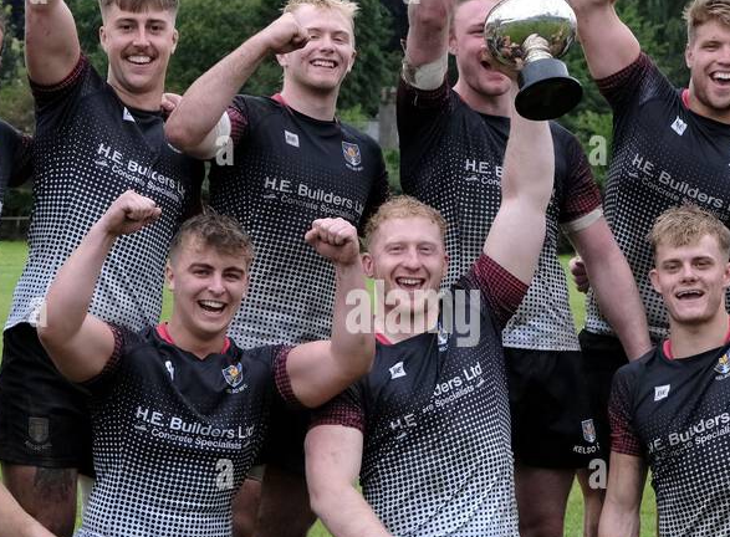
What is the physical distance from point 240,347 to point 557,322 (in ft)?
4.26

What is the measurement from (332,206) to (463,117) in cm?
63

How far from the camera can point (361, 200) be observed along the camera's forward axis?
20.6 feet

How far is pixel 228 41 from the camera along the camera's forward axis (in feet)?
193

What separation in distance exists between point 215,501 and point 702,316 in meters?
1.76

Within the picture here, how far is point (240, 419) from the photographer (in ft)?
18.3

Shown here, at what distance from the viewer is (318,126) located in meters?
6.26

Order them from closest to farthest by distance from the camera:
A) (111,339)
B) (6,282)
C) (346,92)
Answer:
1. (111,339)
2. (6,282)
3. (346,92)

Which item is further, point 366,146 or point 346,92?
point 346,92

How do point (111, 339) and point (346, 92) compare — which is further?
point (346, 92)

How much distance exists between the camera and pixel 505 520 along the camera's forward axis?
581 centimetres

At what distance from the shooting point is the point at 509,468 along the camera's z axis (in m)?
5.88

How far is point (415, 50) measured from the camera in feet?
20.0

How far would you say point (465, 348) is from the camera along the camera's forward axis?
5.85 meters

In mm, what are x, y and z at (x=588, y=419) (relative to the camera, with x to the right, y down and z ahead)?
(874, 589, 6461)

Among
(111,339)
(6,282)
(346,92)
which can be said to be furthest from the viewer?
(346,92)

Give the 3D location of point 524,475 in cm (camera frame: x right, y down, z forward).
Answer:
(63, 82, 651)

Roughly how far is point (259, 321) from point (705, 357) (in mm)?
1615

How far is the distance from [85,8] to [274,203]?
58870 millimetres

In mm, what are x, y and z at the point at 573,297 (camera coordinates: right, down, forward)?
(3323, 464, 26422)

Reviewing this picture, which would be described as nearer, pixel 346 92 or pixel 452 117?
pixel 452 117

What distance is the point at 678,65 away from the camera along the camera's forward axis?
2129 inches

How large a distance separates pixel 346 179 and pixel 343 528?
145 cm
